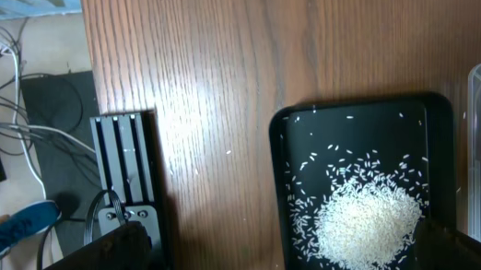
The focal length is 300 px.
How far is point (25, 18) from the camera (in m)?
1.264
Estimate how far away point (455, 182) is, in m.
0.322
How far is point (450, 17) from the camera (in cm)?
32.7
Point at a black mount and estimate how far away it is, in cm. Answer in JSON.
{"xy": [129, 176], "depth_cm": 34.4}
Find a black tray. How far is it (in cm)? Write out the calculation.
Location: (295, 148)
Opposite edges: (278, 207), (454, 191)
Apparent span = √((454 - 278)² + (207 - 191)²) = 177 px
Actual span ≈ 19.8 cm
Depth = focal length × actual span / apparent span = 300 × 19.8 / 177 = 33.6 cm
